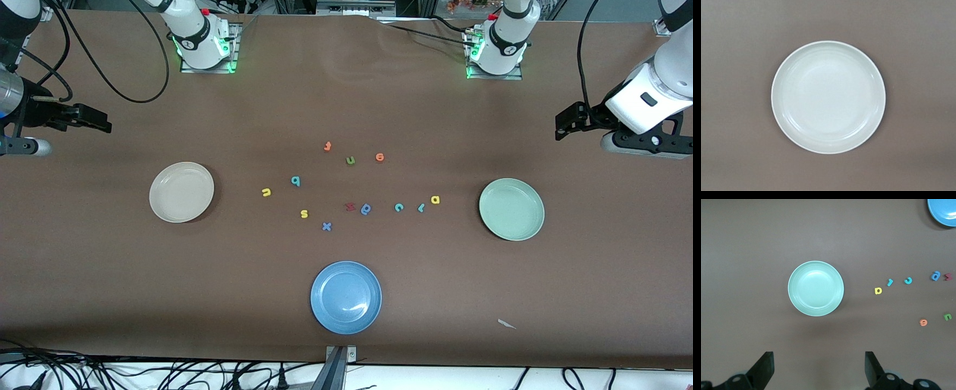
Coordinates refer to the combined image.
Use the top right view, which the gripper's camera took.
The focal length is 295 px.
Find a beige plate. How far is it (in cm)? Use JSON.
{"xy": [828, 98], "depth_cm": 52.9}
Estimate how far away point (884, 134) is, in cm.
55.1
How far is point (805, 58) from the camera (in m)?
0.503
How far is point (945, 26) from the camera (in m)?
0.488
